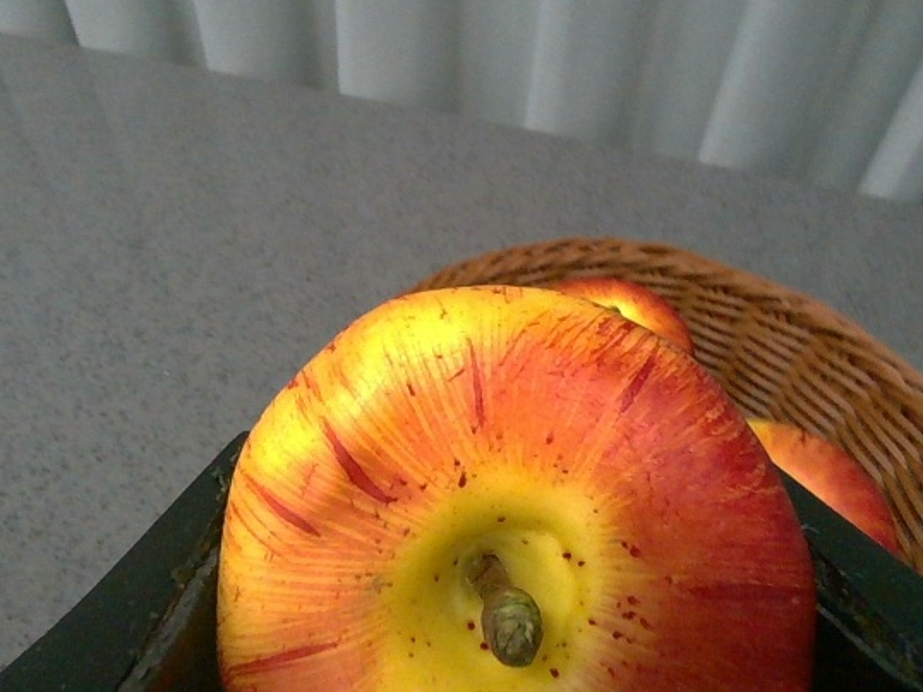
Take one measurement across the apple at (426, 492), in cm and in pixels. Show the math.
Actual size ≈ 5.6 cm
Edge pixels: (229, 492), (786, 492)
Size in pixels = 786 - 229 = 557 px
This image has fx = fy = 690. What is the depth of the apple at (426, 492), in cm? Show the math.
Distance from the camera = focal length × actual size / size in pixels = 690 × 5.6 / 557 = 6.9 cm
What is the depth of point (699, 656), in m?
0.061
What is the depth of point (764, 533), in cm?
6.4
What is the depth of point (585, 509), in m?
0.065
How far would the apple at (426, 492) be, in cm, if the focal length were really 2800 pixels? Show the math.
Distance from the camera = focal length × actual size / size in pixels = 2800 × 5.6 / 557 = 28.2 cm
